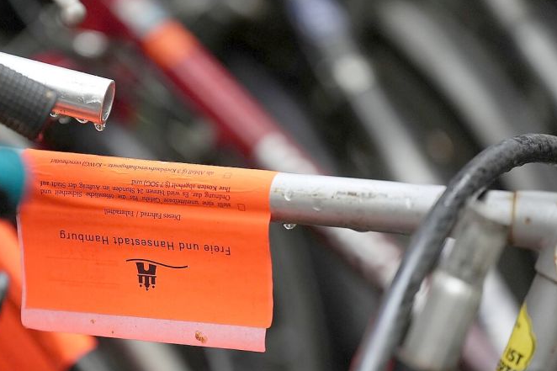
The depth at the yellow sticker is 63.9cm.
Taking depth into account, the yellow sticker at column 517, row 349 and the orange paper tag at column 145, row 250 are 18.2cm apart.
